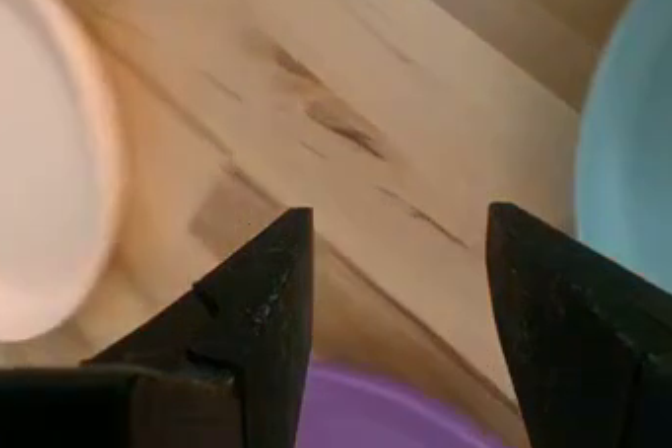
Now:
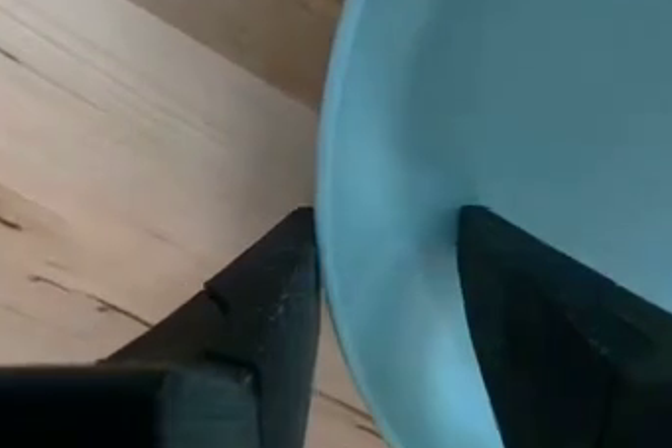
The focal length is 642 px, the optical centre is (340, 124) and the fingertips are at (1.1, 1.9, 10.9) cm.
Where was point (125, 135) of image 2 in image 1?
[461, 111]
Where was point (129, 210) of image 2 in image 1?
[450, 155]
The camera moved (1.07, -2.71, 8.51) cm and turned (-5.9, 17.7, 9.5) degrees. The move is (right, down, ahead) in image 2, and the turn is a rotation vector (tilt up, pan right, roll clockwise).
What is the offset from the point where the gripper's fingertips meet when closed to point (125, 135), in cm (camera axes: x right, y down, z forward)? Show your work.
In image 1: (461, 111)
Lens distortion: small
With the camera's turn undone = (461, 111) rotated by (5.9, -17.7, -9.5) degrees = (252, 41)
Parallax in x = 252 - 125 = 127 px
Pixels from centre = 252 - 340 = -88 px
Depth = (focal length × move right - pixels from centre × move ahead) / parallax = (642 × 1.07 - (-88) × 8.51) / 127 = (686.94 - (-748.88)) / 127 = 1435.82 / 127 = 11.3 cm
Right of the camera = (x - centre x) × depth / focal length = (125 - 340) × 11.3 / 642 = -3.8 cm
Down from the camera = (y - centre y) × depth / focal length = (135 - 124) × 11.3 / 642 = 0.2 cm
Offset = (right, down, depth) - fingertips = (-3.8, 0.2, 11.3) - (1.1, 1.9, 10.9) = (-4.9, -1.7, 0.4) cm
Is that point where the fingertips would close? maybe
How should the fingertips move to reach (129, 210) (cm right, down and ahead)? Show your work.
In image 1: (450, 155)
Lens distortion: small
With the camera's turn undone = (450, 155) rotated by (5.9, -17.7, -9.5) degrees = (249, 87)
Parallax in y = 87 - 210 = -123 px
Pixels from centre = 87 - 124 = -37 px
Depth = (focal length × move down - pixels from centre × move ahead) / parallax = (642 × (-2.71) - (-37) × 8.51) / (-123) = (-1739.82 - (-314.87)) / (-123) = -1424.95 / (-123) = 11.6 cm
Right of the camera = (x - centre x) × depth / focal length = (129 - 340) × 11.6 / 642 = -3.8 cm
Down from the camera = (y - centre y) × depth / focal length = (210 - 124) × 11.6 / 642 = 1.6 cm
Offset = (right, down, depth) - fingertips = (-3.8, 1.6, 11.6) - (1.1, 1.9, 10.9) = (-4.9, -0.3, 0.7) cm
Is that point where the fingertips would close? maybe
